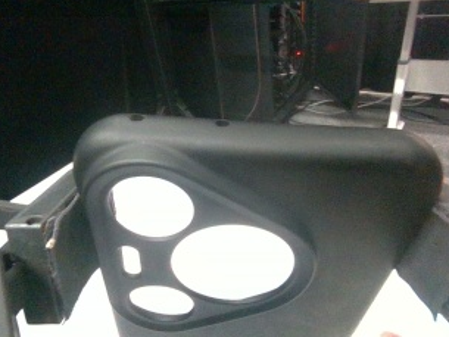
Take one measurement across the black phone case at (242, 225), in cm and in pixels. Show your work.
True span ≈ 7.7 cm
Opposite edges: (92, 225), (421, 225)
Span in pixels = 421 - 92 = 329 px
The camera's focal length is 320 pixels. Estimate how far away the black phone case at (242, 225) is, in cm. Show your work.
Distance = focal length · true span / span in pixels = 320 · 7.7 / 329 = 7.5 cm
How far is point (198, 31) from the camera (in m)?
1.422
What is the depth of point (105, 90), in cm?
138.0
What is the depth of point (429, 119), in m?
1.684
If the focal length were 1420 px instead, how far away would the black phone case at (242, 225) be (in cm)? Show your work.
Distance = focal length · true span / span in pixels = 1420 · 7.7 / 329 = 33.2 cm
